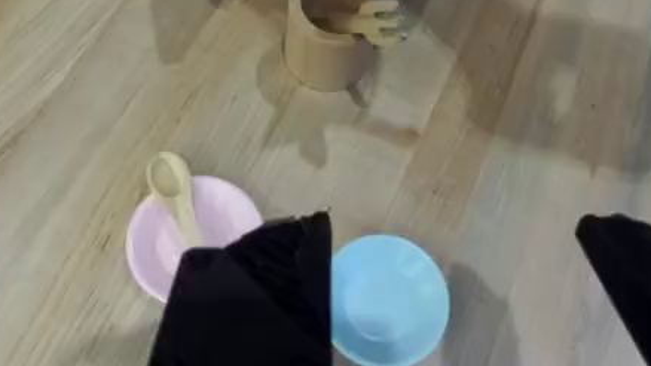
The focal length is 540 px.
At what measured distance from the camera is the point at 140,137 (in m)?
0.348

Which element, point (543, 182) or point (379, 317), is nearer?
point (379, 317)

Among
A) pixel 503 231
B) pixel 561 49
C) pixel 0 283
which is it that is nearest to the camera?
pixel 0 283

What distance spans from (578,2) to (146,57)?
335 millimetres

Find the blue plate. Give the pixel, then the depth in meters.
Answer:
(384,299), 0.325 meters

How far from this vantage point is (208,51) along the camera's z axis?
0.376m

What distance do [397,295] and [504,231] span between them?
87mm

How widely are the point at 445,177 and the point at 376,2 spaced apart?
0.400 ft

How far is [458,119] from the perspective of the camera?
0.380m

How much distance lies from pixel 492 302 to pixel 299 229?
0.221 m

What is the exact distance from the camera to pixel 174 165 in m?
0.325

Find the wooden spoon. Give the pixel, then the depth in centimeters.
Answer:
(174,195), 32.0 centimeters

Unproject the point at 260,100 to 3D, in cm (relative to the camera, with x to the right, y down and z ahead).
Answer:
(-4.4, -5.6, 36.7)

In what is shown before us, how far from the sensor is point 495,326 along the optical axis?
33.1 cm

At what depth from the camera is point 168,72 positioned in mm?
366

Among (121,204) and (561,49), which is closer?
(121,204)

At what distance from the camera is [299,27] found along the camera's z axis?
0.327m

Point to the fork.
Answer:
(370,20)

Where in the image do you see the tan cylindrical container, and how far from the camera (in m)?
(321, 36), 0.323 m

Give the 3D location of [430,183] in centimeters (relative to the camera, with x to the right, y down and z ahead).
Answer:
(7.0, 0.1, 36.0)

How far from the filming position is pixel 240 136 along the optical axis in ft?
1.168
